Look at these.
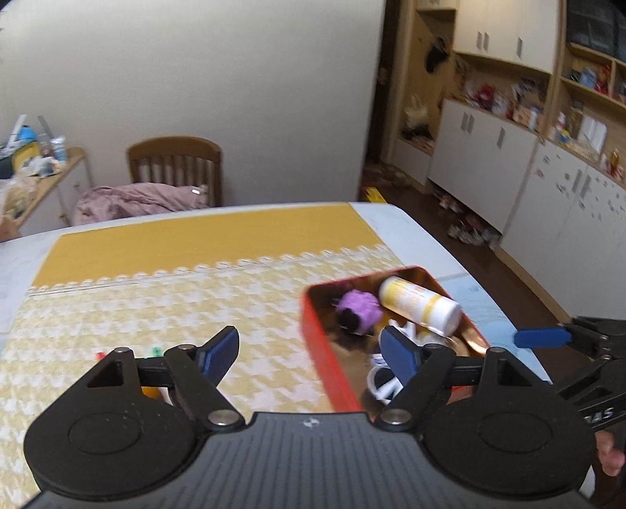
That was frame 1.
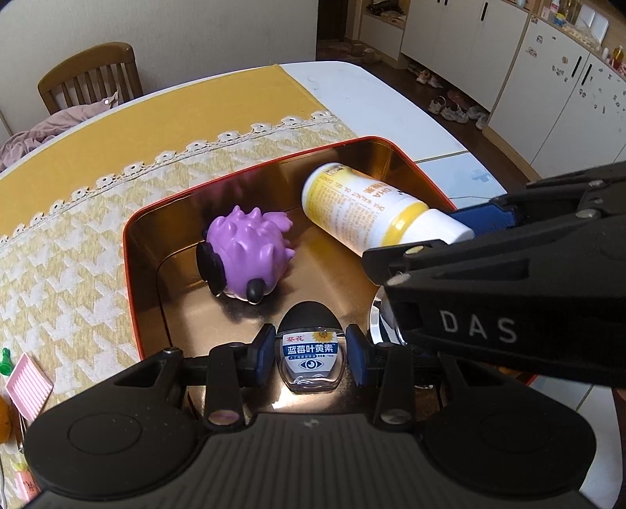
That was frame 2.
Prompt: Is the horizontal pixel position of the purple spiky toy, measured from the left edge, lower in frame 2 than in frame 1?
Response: Yes.

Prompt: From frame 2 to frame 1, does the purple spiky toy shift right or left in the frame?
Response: Right.

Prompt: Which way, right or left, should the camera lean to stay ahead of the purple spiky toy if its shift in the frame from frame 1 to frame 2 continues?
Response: Left.

